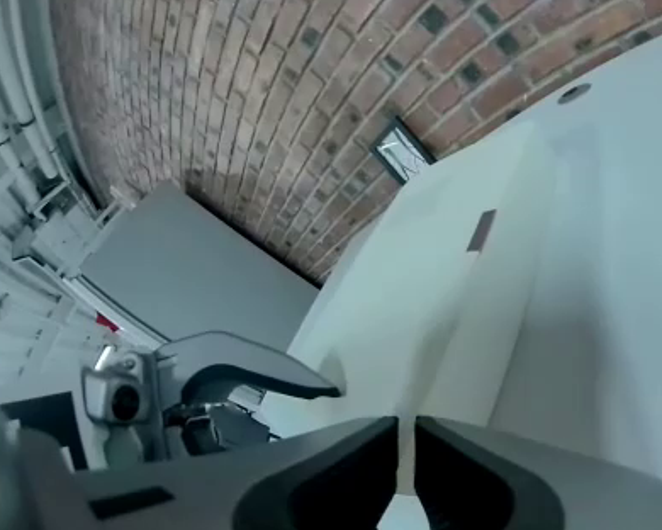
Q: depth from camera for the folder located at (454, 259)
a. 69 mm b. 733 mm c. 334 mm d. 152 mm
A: d. 152 mm
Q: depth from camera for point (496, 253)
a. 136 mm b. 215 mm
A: a. 136 mm
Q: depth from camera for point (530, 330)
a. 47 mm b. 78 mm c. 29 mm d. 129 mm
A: d. 129 mm
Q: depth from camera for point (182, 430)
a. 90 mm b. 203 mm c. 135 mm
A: c. 135 mm
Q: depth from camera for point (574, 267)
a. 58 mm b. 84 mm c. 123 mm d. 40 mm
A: c. 123 mm
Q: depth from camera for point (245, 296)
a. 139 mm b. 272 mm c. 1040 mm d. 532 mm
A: c. 1040 mm
